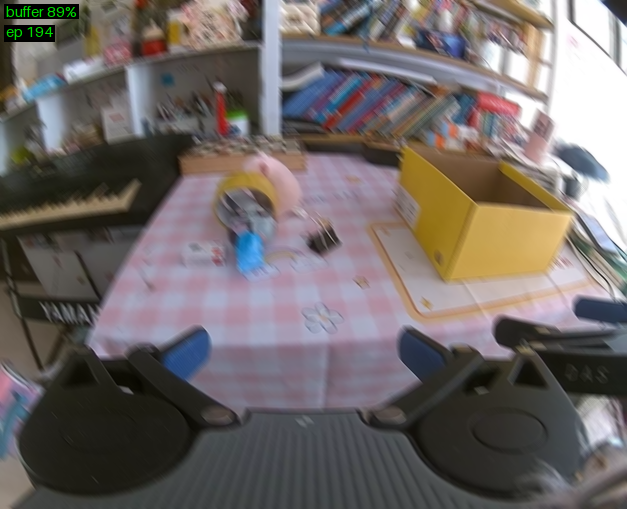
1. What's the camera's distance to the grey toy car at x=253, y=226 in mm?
~383 mm.
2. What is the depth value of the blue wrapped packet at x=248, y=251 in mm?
~347 mm.
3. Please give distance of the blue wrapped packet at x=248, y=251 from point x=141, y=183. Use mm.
~361 mm.
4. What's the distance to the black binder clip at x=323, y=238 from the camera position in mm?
~402 mm.
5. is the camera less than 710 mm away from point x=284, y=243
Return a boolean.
True
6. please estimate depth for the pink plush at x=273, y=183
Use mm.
~431 mm.
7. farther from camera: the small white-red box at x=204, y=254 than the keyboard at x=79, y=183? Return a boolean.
False
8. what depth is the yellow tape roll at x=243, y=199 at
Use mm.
~420 mm.
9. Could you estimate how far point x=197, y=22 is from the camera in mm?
~499 mm.
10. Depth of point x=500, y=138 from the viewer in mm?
~749 mm.
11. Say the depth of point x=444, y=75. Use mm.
~770 mm.
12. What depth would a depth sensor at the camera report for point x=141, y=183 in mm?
~533 mm.
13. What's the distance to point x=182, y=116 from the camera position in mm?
~782 mm.
